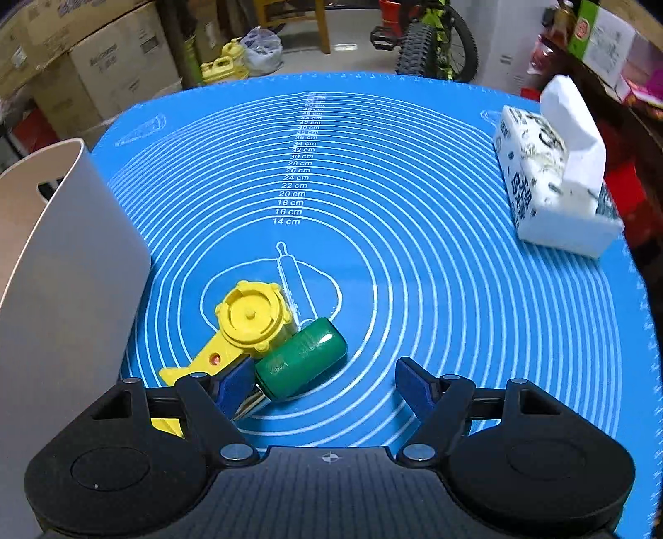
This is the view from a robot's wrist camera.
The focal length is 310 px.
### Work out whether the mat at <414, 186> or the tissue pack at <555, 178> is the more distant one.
It would be the mat.

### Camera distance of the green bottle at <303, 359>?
Close to 6.4 inches.

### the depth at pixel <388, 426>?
It's about 6.4 inches away.

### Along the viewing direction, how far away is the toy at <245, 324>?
The toy at <245, 324> sits about 6.9 inches away.

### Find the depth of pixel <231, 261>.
8.7 inches.

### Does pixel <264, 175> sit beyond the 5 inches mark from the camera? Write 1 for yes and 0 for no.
1

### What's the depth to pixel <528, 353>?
Around 6.9 inches.

